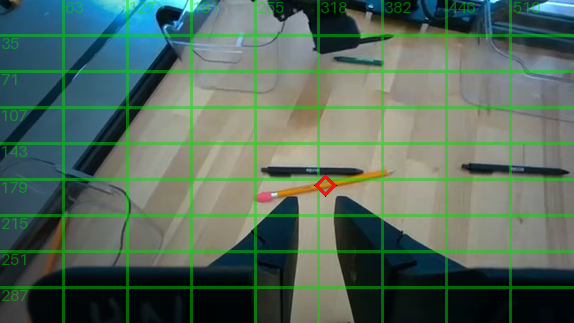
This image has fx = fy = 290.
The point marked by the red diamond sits 41 centimetres from the camera.
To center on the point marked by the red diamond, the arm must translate right.
